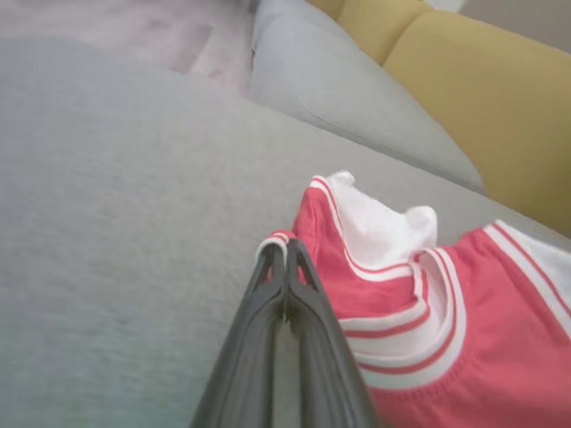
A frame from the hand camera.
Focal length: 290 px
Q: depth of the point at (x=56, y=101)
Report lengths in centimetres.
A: Approx. 21 centimetres
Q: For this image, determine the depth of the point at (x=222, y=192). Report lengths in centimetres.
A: Approx. 21 centimetres
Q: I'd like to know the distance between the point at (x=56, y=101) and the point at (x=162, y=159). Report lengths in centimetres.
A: Approx. 9 centimetres
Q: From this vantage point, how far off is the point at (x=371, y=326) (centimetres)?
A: Approx. 13 centimetres
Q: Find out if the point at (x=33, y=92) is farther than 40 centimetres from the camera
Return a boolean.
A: False
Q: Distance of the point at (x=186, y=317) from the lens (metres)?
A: Approx. 0.14 metres
